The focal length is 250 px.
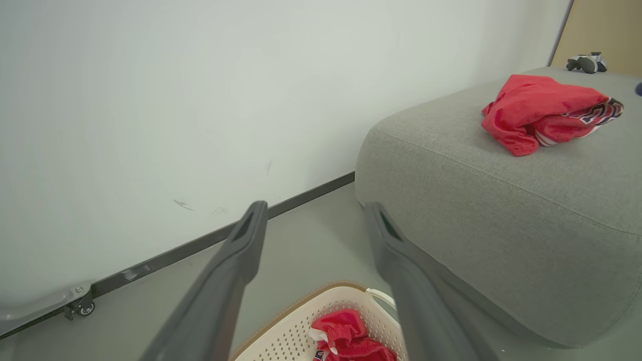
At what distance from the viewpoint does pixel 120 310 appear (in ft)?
2.038

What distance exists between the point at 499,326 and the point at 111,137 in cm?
97.3

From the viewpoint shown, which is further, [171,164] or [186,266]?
[186,266]

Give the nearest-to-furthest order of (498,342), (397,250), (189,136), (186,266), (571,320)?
(397,250) < (571,320) < (498,342) < (189,136) < (186,266)

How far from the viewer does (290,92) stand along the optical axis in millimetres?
710

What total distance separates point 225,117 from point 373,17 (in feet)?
1.776

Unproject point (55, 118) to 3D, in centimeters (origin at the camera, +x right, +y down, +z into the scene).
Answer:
(-54.7, -15.3, 47.0)

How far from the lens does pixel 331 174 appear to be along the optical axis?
0.948 meters

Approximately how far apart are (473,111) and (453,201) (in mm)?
242

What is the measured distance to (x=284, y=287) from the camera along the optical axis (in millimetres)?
653

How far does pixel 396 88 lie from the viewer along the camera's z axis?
0.917 meters

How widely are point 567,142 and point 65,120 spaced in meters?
0.943

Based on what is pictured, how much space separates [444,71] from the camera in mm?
1005

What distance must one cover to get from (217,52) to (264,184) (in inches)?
15.46

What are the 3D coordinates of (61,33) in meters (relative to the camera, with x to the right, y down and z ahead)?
(-0.492, -0.302, 0.424)

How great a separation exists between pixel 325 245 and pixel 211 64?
0.584 metres

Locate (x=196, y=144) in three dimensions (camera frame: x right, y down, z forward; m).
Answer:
(-0.330, -0.126, 0.641)

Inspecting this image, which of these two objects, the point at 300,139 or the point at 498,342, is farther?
the point at 300,139

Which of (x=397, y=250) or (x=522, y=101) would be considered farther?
(x=522, y=101)

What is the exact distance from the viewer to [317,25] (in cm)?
66.1

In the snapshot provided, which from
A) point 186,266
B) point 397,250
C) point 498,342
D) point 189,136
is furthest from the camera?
point 186,266

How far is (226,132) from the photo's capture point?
0.669 metres

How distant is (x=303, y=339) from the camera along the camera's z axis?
1.585 ft
